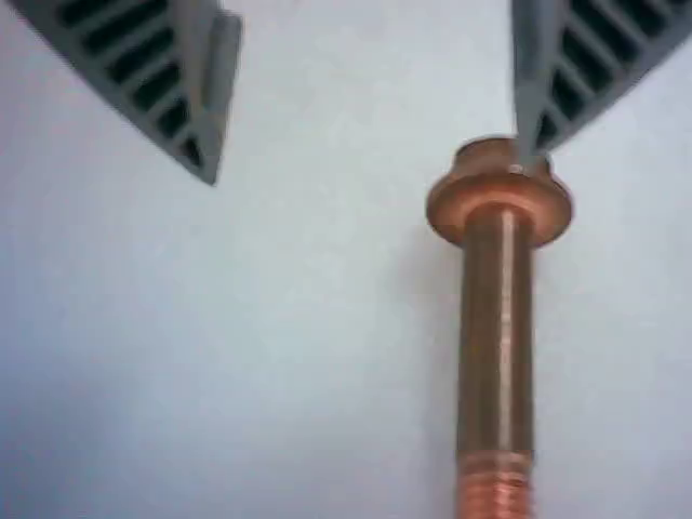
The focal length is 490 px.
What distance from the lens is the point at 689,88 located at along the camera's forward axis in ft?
0.426

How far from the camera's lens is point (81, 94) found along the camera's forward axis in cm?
16.3

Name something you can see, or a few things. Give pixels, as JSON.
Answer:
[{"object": "copper-coloured bolt", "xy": [500, 324]}]
